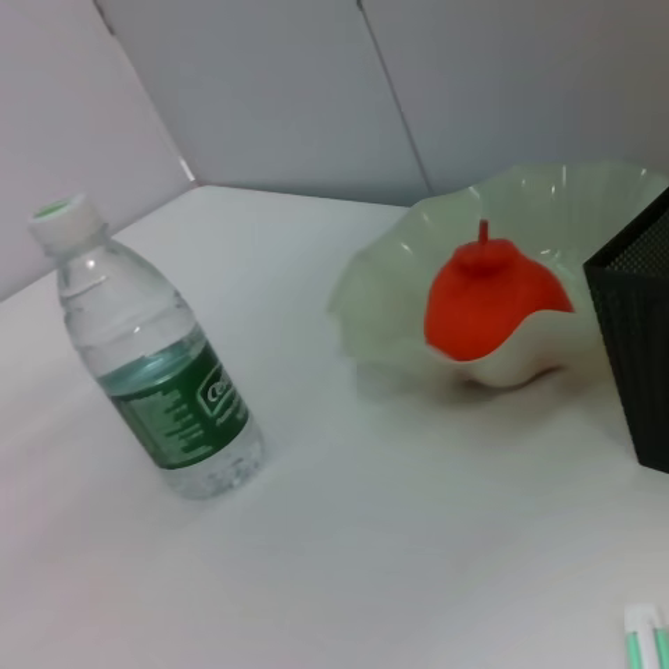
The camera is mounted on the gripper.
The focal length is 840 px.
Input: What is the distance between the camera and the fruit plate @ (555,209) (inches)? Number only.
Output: 22.2
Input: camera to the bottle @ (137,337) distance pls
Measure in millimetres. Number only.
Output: 426
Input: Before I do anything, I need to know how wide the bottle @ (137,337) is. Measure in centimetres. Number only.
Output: 5.7
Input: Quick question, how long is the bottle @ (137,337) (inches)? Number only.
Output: 7.0
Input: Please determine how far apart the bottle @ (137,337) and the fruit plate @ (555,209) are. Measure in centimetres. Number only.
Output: 27.8
